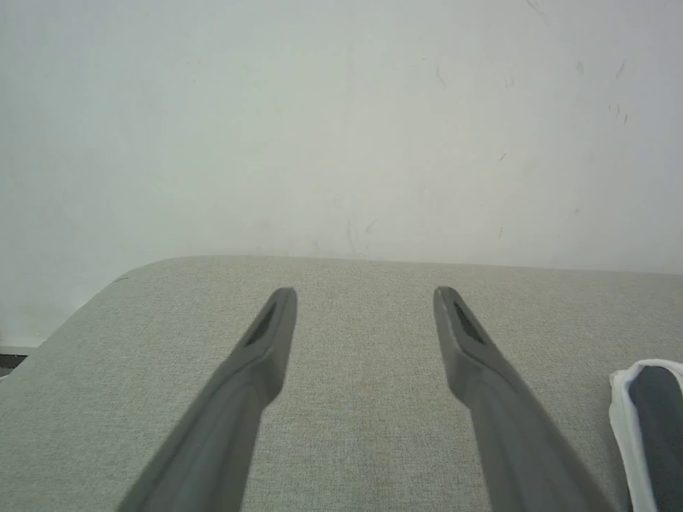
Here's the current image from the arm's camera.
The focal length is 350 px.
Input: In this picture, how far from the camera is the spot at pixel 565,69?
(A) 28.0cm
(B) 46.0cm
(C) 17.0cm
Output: B
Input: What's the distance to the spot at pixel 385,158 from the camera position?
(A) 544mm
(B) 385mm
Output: A
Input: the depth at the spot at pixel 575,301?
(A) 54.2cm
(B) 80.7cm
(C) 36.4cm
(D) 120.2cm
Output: C
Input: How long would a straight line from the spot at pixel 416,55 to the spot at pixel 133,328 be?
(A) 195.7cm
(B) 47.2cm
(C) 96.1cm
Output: B
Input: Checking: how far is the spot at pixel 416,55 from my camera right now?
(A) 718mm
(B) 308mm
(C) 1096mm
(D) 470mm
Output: D
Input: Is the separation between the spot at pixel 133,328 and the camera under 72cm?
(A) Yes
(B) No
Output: A
